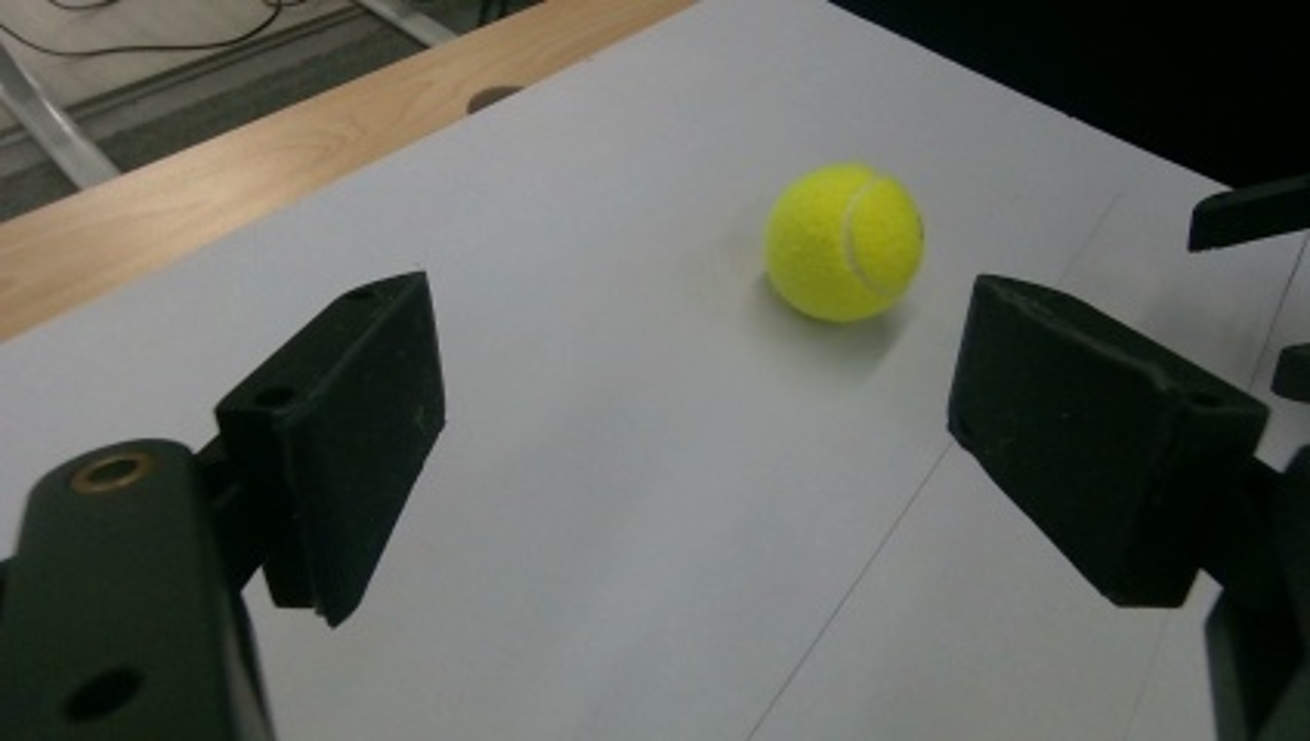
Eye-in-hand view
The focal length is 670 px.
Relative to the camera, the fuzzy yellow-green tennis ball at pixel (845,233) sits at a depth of 10.3 inches.
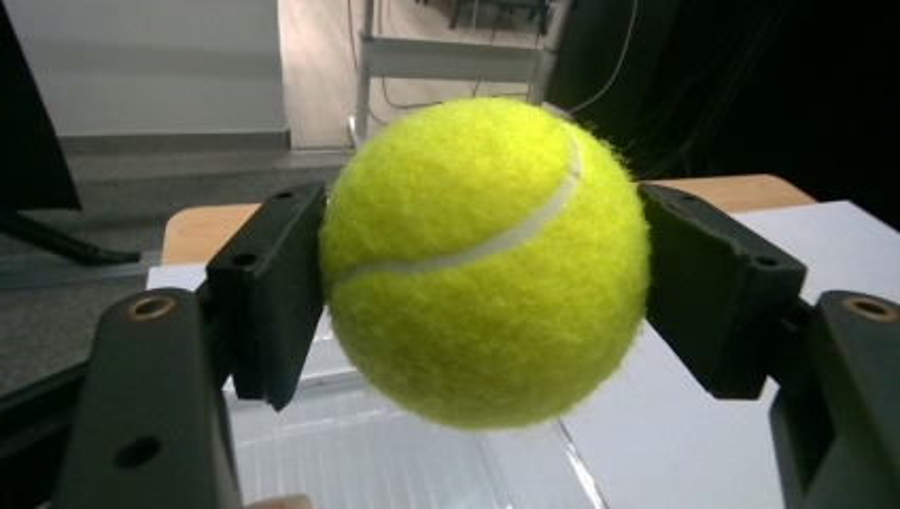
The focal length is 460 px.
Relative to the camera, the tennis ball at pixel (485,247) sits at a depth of 3.1 inches.
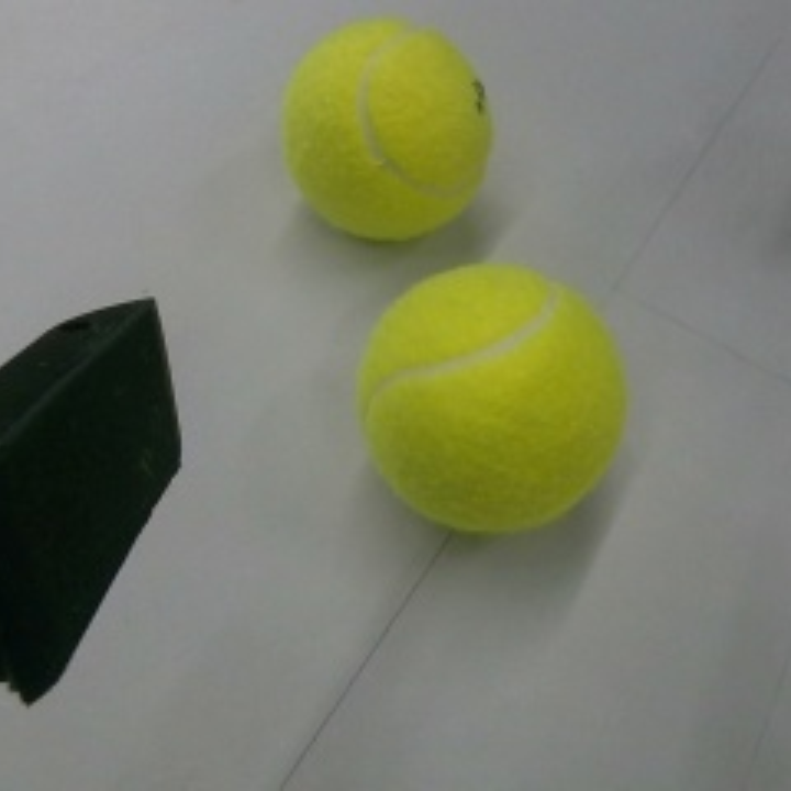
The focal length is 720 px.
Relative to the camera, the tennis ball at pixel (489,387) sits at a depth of 5.9 inches.
